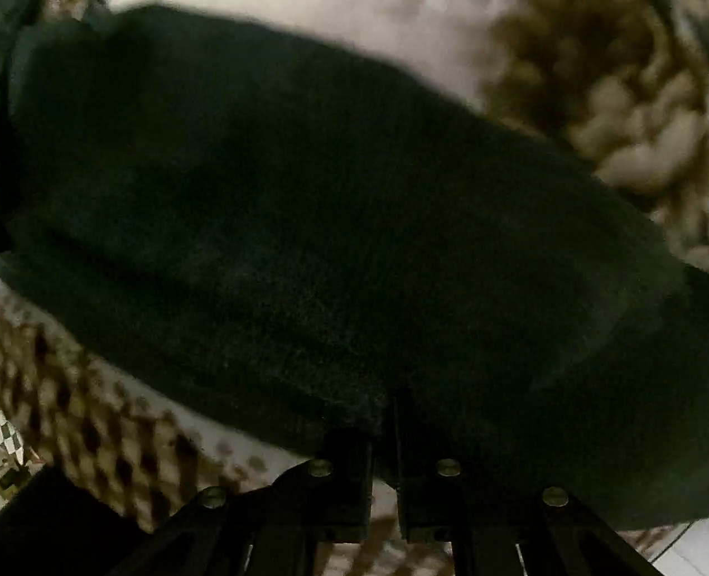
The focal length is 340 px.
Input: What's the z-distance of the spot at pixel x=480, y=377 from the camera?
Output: ~10.0 centimetres
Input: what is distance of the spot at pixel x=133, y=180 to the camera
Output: ~10.0 centimetres
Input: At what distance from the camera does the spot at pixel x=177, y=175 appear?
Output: ~9.8 centimetres
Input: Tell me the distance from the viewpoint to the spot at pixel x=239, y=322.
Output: ~10.4 centimetres
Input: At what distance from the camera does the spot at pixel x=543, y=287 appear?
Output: ~9.2 centimetres
